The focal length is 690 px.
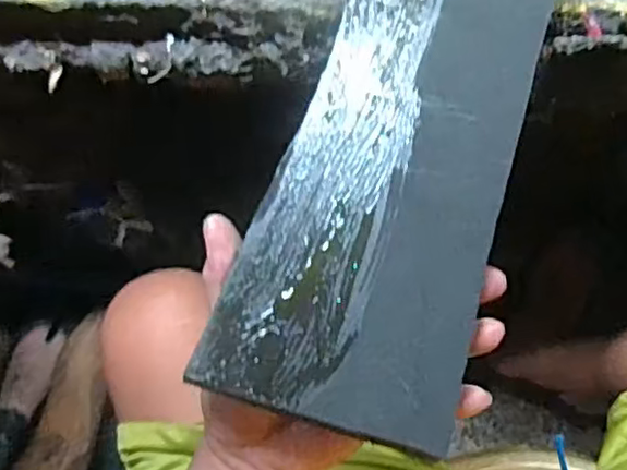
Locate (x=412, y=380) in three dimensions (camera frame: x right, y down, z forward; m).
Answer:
(0.051, 0.070, 0.345)

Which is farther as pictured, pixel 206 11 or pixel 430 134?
pixel 206 11

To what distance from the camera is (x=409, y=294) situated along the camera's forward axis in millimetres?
353

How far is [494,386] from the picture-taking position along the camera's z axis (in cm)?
99.5

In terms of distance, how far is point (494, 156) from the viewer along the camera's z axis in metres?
0.364

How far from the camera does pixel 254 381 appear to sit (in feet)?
1.139

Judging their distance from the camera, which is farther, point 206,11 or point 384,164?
point 206,11

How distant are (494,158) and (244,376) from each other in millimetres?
170

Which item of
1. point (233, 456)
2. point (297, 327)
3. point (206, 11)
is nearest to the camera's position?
point (297, 327)

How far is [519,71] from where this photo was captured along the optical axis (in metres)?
0.373

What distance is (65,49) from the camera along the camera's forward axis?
0.467 metres

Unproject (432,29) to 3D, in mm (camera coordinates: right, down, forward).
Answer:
(69, -117, 379)

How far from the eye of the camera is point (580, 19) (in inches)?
15.96

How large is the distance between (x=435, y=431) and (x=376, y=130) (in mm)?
156

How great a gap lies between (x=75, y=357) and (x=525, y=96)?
24.54 inches

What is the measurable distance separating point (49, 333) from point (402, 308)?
62.4 centimetres

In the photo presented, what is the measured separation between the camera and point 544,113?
3.224 ft

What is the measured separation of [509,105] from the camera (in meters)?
0.370

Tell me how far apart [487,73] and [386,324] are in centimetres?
15.0

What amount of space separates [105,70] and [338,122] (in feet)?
0.623

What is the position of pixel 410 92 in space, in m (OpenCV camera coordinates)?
(0.055, -0.080, 0.373)

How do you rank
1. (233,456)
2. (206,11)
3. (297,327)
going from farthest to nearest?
(206,11), (233,456), (297,327)
